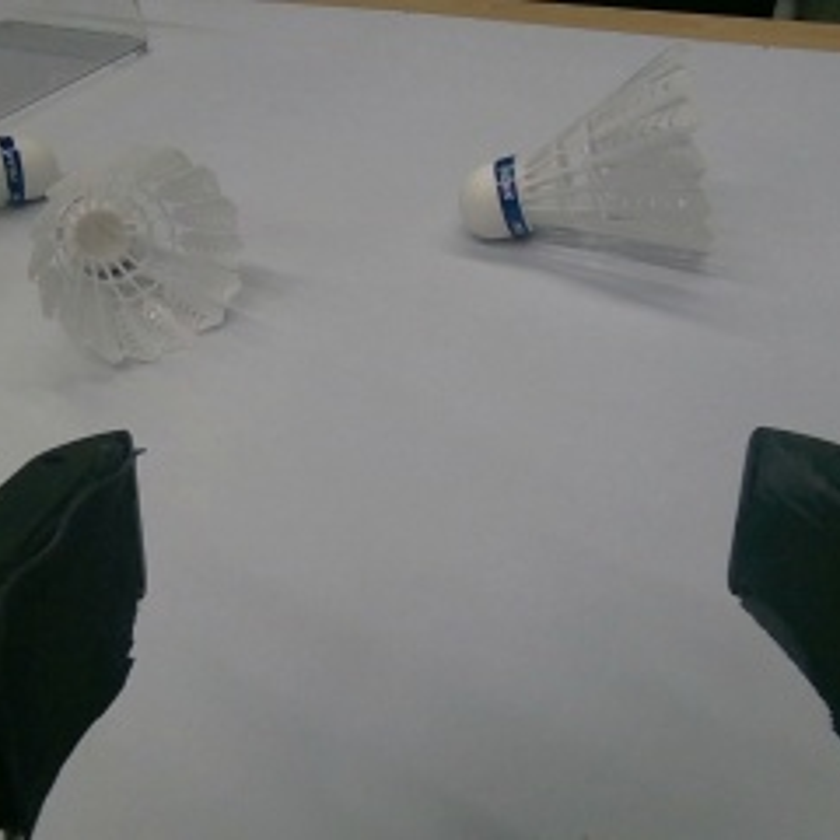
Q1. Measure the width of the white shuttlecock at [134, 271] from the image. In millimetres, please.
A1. 62mm.

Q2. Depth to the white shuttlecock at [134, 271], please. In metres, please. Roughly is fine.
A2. 0.23m.

